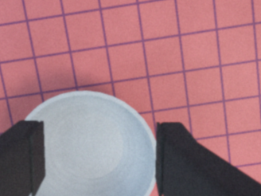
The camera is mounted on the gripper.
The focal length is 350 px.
camera range to the bowl at x=93, y=160: 29.6 centimetres.
camera range to the spot at pixel x=241, y=73: 28.6 centimetres.
camera range to the spot at pixel x=188, y=97: 29.0 centimetres.
camera range to the spot at pixel x=178, y=82: 28.7 centimetres.
camera range to the spot at pixel x=6, y=46: 27.7 centimetres.
camera range to the spot at pixel x=49, y=0: 26.9 centimetres.
